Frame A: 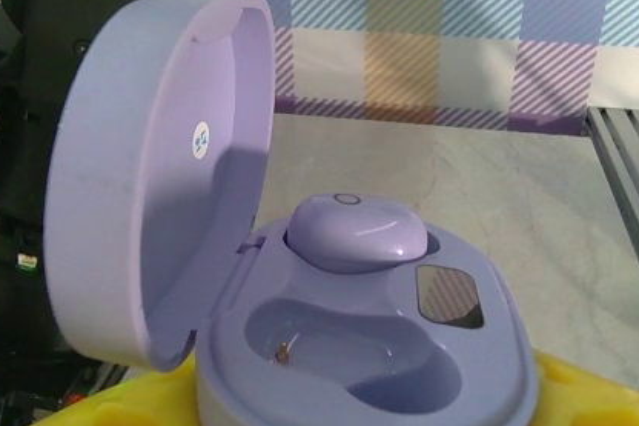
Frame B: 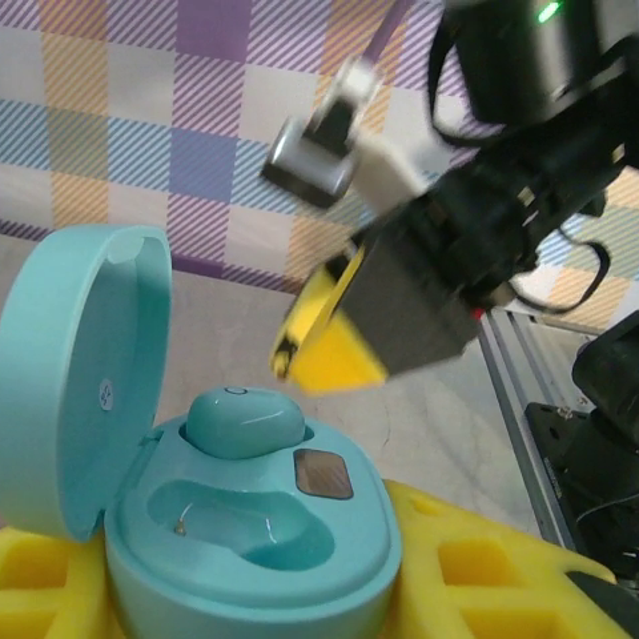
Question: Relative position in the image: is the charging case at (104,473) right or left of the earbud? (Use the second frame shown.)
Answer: left

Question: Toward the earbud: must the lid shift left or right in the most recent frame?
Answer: right

